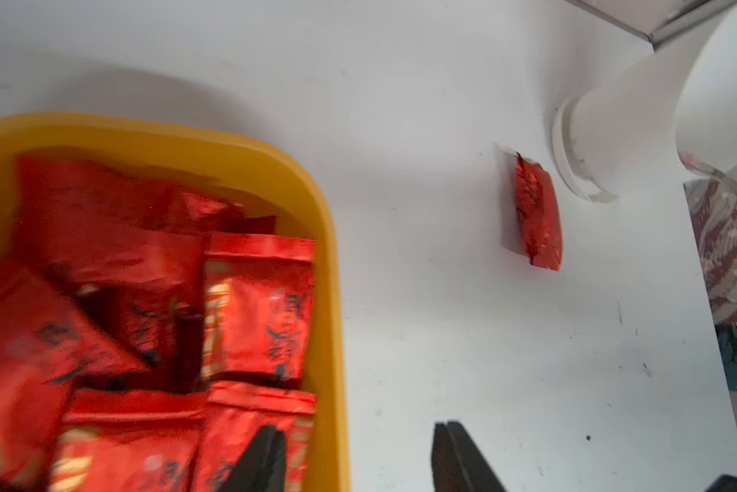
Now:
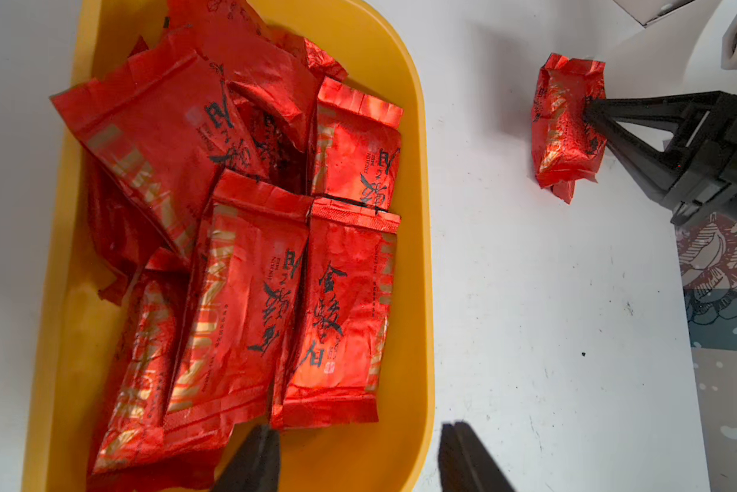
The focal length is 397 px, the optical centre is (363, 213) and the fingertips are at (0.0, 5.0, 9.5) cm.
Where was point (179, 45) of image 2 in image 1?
[1, 271]
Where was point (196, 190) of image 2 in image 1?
[35, 422]
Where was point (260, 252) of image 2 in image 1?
[125, 473]
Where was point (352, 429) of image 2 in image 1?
out of view
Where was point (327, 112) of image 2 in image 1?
[218, 267]
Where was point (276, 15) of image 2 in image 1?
[159, 160]
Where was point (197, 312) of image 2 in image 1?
out of view
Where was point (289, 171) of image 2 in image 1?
[188, 331]
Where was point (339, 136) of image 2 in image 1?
[235, 290]
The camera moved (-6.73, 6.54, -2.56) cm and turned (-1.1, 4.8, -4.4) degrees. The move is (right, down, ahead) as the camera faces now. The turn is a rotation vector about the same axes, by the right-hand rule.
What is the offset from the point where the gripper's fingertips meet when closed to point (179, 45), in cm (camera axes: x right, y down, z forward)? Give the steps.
Match in image 1: (1, 271)
Lens distortion: small
With the camera's turn undone = (1, 271) rotated by (1.1, -4.8, 4.4) degrees = (-68, 236)
Parallax in x = -68 − 179 = -247 px
Pixels from centre = -68 − 363 = -431 px
Depth = (focal length × move right − pixels from centre × move ahead) ÷ parallax = (397 × (-6.73) − (-431) × (-2.56)) ÷ (-247) = (-2671.81 − 1103.36) ÷ (-247) = -3775.17 ÷ (-247) = 15.3 cm
Right of the camera ≈ -7.1 cm
Down from the camera ≈ -6.1 cm
Offset = (right, down, depth) − fingertips = (-7.1, -6.1, 15.3) − (0.0, 5.0, 9.5) = (-7.1, -11.1, 5.8) cm
Between the fingers? no
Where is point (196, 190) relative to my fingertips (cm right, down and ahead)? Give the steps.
Match in image 1: (35, 422)
Lens distortion: small
With the camera's turn undone = (35, 422) rotated by (1.1, -4.8, 4.4) degrees = (-38, 400)
Parallax in x = -38 − 196 = -234 px
Pixels from centre = -38 − 363 = -401 px
Depth = (focal length × move right − pixels from centre × move ahead) ÷ parallax = (397 × (-6.73) − (-401) × (-2.56)) ÷ (-234) = (-2671.81 − 1026.56) ÷ (-234) = -3698.37 ÷ (-234) = 15.8 cm
Right of the camera = (x − centre x) × depth ÷ focal length = (196 − 363) × 15.8 ÷ 397 = -6.6 cm
Down from the camera = (y − centre y) × depth ÷ focal length = (190 − 213) × 15.8 ÷ 397 = -0.9 cm
Offset = (right, down, depth) − fingertips = (-6.6, -0.9, 15.8) − (0.0, 5.0, 9.5) = (-6.6, -5.9, 6.3) cm
Between the fingers? no
